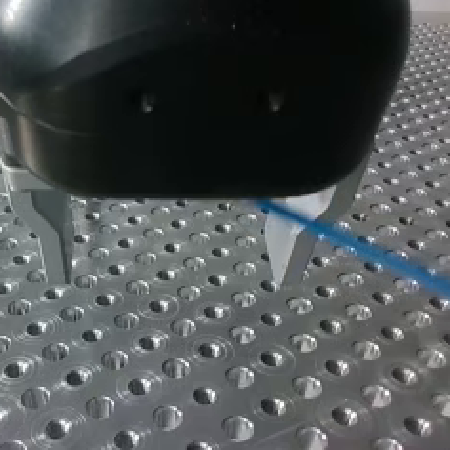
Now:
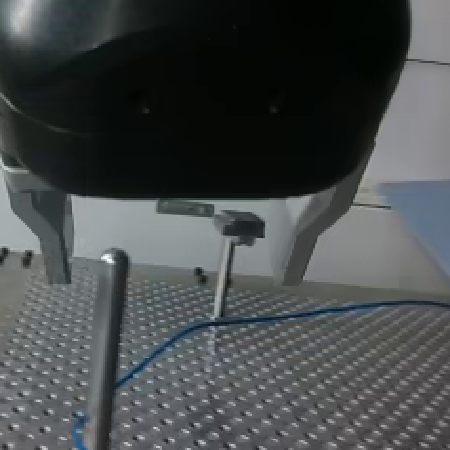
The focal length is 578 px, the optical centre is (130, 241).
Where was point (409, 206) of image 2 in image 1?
out of view
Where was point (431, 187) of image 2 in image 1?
out of view
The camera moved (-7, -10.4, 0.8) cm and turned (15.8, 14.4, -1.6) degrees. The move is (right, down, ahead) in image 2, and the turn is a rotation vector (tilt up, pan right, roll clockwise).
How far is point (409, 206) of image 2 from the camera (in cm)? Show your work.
Same point in image 1: out of view, so can't triangulate
Estimated depth ≈ 111.0 cm
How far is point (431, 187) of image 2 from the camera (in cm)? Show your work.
Same point in image 1: out of view, so can't triangulate
Estimated depth ≈ 119.8 cm
